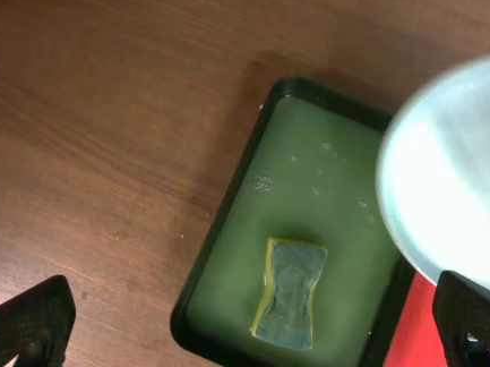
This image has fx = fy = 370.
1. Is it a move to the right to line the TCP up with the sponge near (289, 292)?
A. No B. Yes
B.
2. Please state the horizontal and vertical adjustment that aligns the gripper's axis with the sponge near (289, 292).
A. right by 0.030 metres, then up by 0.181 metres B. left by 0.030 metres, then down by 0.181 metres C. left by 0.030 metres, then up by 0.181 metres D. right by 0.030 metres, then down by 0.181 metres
D.
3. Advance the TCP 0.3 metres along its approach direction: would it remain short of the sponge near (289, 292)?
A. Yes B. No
B.
